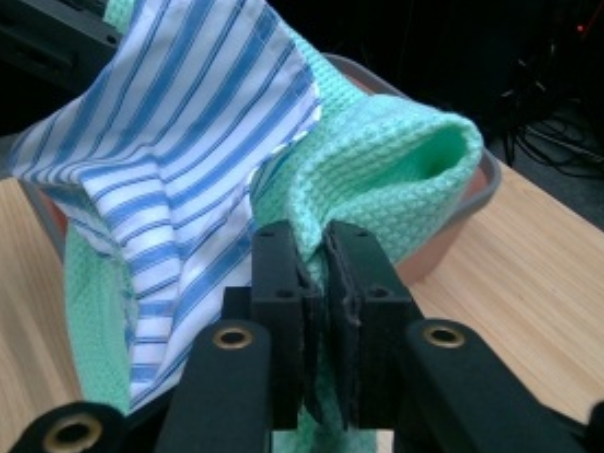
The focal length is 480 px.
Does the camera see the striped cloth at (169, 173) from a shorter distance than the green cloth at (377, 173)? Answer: No
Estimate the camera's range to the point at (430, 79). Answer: Approx. 1.528m
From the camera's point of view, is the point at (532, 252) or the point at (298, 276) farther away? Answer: The point at (532, 252)
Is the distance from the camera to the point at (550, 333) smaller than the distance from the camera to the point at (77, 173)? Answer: No
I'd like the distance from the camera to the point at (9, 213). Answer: Approx. 0.346m
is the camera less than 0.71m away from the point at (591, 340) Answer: Yes
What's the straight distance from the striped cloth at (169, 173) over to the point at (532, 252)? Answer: Approx. 0.351m
